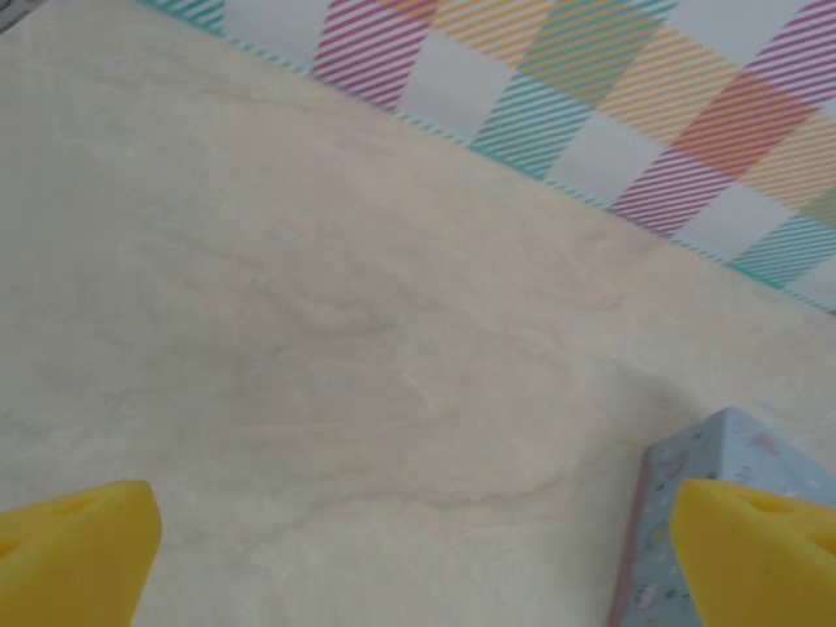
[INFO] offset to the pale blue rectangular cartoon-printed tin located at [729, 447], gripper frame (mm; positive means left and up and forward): -196, -138, 176
